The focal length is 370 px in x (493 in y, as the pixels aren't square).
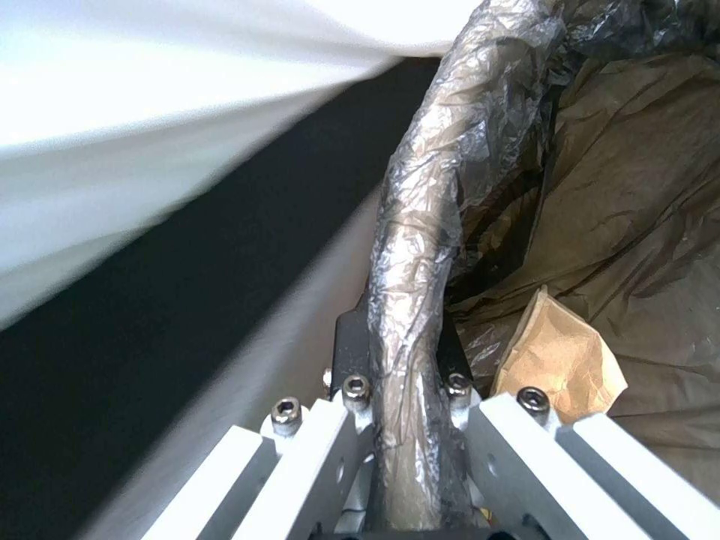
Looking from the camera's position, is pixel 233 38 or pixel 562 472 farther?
pixel 233 38

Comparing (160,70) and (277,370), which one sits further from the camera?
(277,370)

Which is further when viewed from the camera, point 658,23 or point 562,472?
point 658,23

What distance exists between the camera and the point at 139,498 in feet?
0.700

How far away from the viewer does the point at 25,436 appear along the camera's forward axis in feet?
0.601

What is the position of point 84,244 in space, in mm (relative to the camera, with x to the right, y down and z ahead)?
(-135, -11, 178)

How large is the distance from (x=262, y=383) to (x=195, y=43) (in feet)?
0.519

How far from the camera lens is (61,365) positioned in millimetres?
185

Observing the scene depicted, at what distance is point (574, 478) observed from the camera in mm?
68

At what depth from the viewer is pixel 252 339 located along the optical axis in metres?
0.246

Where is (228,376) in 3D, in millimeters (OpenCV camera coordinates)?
(-85, 51, 237)

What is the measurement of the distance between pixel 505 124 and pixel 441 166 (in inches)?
1.35

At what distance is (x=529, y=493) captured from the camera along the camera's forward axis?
7.3cm

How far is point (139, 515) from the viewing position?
0.694ft

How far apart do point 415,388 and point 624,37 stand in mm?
127

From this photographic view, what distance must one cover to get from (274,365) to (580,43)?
21.1 centimetres

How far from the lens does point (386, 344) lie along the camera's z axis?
9.8cm
